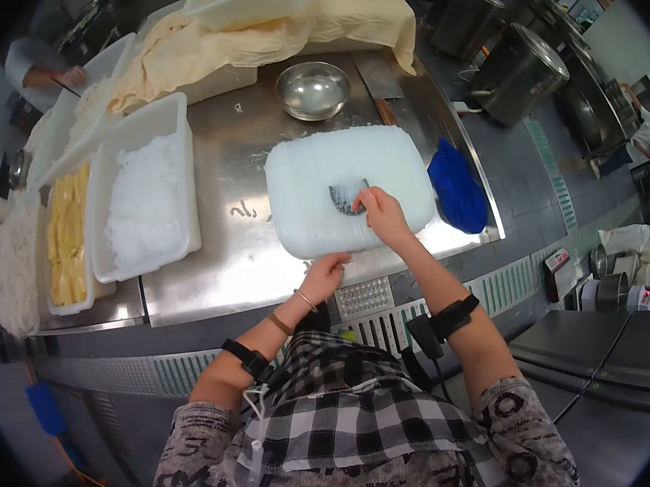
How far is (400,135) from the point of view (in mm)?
497

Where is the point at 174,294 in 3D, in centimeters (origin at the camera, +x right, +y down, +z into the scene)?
(-34.1, 11.4, 48.4)

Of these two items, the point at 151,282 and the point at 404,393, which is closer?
the point at 404,393

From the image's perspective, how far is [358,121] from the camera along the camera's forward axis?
575 millimetres

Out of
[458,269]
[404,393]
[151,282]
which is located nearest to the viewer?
[404,393]

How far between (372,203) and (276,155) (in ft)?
0.787

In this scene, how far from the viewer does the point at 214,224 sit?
51.0 centimetres

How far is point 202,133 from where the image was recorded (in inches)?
21.47

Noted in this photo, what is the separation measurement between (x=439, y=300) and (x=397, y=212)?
14.6 cm

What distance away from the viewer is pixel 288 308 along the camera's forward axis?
1.298ft

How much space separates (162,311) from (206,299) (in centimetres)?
13.0

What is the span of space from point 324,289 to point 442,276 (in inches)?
7.60

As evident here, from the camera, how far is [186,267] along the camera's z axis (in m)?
0.495

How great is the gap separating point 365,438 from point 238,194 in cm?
50.7

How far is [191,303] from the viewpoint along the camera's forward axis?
483mm

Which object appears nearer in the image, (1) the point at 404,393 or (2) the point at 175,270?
(1) the point at 404,393

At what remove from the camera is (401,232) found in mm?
353

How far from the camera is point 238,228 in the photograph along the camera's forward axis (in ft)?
1.679

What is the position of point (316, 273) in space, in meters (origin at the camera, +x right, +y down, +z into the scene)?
(-0.015, 0.051, 0.434)

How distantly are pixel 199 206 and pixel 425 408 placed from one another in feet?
1.853

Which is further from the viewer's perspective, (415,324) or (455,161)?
(455,161)

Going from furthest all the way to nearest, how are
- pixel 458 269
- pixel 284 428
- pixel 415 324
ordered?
pixel 458 269
pixel 415 324
pixel 284 428

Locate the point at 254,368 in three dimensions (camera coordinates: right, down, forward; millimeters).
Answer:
(-106, 185, 328)
